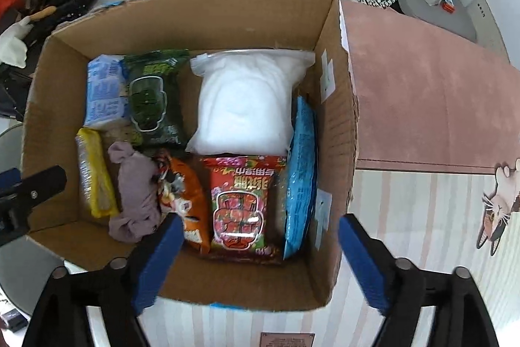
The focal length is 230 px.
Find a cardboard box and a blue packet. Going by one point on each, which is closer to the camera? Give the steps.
Cardboard box: pixel (340, 95), depth ≈ 15.7 cm
Blue packet: pixel (301, 173), depth ≈ 20.1 cm
Compare the depths: 15.7 < 20.1
Answer: cardboard box
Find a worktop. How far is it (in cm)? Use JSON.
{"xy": [429, 229], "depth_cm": 22.4}
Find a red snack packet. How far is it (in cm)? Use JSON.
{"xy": [241, 199], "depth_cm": 20.0}
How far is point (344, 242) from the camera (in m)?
0.096
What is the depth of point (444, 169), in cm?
22.9
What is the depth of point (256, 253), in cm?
19.7
